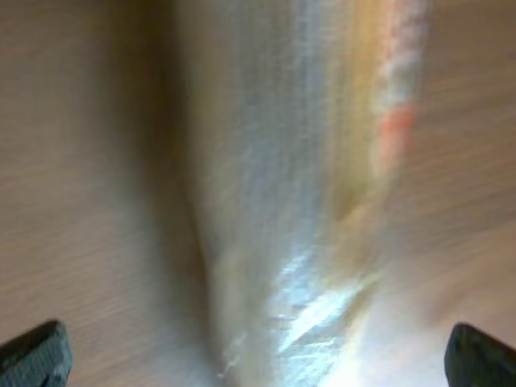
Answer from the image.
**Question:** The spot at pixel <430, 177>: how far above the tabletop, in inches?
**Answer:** ~0.0 inches

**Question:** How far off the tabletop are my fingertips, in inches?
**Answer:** ~2.3 inches

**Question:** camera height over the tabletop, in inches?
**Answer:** ~4.6 inches

